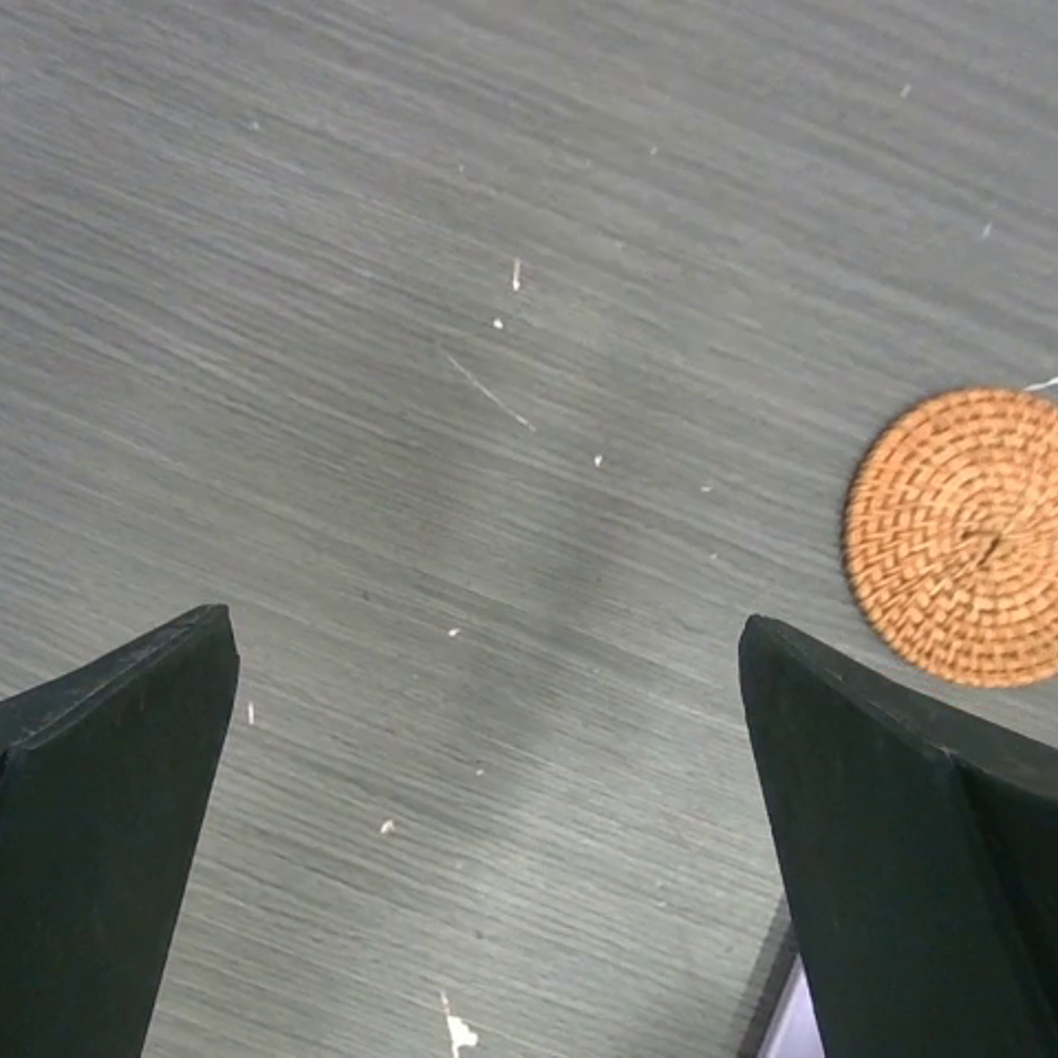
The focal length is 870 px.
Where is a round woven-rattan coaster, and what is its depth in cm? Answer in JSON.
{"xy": [990, 508], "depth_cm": 28.1}
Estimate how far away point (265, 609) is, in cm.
27.7
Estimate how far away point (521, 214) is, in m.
0.286
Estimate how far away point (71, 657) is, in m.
0.274
